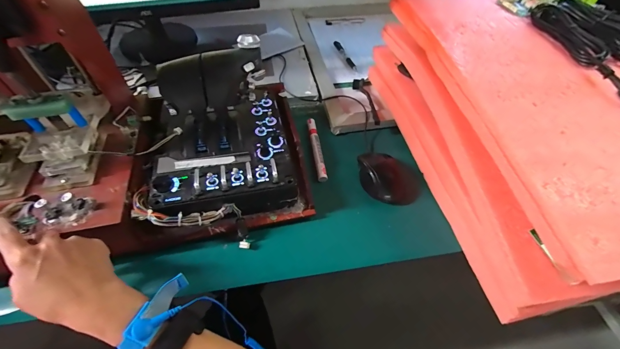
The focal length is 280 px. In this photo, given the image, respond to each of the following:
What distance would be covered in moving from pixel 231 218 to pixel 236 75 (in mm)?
205

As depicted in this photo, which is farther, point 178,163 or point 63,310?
point 178,163

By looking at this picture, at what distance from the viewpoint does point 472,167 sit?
13.58 inches

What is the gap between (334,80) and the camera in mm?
615

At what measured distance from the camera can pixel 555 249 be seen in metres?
0.257

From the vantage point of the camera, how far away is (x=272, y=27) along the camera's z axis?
74.4 centimetres

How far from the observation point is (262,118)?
1.462ft

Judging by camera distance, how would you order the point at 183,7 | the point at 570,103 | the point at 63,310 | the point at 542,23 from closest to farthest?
the point at 63,310 < the point at 570,103 < the point at 542,23 < the point at 183,7

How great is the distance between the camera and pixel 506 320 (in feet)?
1.104

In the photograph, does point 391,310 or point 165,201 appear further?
point 391,310

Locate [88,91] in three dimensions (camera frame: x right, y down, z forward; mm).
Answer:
(-305, -114, 388)

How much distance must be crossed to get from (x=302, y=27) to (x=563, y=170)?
687 mm

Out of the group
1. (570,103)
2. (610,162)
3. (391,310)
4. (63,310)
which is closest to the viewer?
(63,310)

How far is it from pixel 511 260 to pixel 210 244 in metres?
0.358

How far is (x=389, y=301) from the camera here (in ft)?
3.195

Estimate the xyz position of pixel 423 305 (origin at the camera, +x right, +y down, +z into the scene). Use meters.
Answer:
(0.375, 0.434, 0.936)

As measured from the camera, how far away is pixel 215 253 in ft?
1.239

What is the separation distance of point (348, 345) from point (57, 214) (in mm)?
926

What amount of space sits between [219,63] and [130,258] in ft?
0.966

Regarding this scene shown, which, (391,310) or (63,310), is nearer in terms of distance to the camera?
(63,310)

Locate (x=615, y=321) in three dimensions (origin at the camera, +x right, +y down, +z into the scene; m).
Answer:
(0.964, 0.463, 0.891)

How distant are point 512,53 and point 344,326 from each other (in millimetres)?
919

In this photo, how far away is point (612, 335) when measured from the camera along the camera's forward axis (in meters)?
0.898
